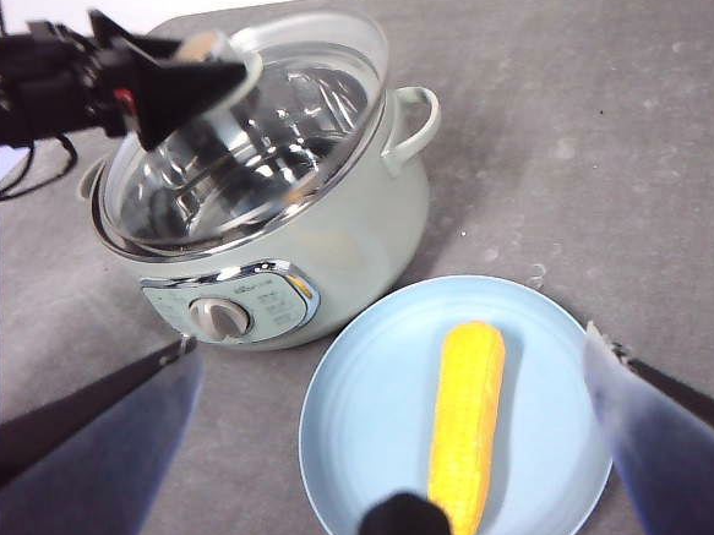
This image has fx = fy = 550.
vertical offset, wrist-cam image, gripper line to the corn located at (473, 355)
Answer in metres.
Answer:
down by 0.118 m
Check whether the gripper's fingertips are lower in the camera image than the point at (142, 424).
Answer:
no
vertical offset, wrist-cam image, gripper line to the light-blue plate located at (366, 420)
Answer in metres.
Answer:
down by 0.177 m
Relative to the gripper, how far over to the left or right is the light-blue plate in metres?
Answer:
left by 0.020 m
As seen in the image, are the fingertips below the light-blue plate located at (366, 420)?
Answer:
no
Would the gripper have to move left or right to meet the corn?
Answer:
right
